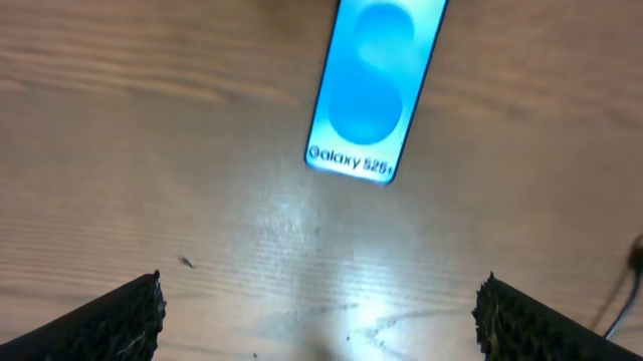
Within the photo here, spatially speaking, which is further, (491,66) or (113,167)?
(113,167)

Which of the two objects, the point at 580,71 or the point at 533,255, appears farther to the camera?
the point at 533,255

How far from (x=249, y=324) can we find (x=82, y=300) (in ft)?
0.535

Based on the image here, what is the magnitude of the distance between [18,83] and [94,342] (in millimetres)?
290

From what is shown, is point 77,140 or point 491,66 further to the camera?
point 77,140

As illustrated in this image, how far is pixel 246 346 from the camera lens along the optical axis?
32.5 centimetres

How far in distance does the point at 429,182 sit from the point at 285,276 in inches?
6.06

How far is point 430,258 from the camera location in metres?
0.293

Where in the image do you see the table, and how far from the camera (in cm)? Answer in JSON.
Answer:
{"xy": [151, 150], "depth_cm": 27.0}

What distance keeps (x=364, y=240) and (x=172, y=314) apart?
20.0 centimetres

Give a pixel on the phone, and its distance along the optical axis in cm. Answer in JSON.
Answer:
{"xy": [374, 85], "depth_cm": 24.3}

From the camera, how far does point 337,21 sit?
0.761 ft

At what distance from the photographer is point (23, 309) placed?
1.039 ft

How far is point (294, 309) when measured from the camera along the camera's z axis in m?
0.311

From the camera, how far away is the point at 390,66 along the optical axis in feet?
0.784

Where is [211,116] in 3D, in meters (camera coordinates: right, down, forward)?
(-0.090, -0.051, 0.260)

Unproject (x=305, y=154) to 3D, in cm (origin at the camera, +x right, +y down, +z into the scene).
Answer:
(-1.5, -2.1, 26.1)

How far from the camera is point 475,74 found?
0.813 feet

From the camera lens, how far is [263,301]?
12.17 inches
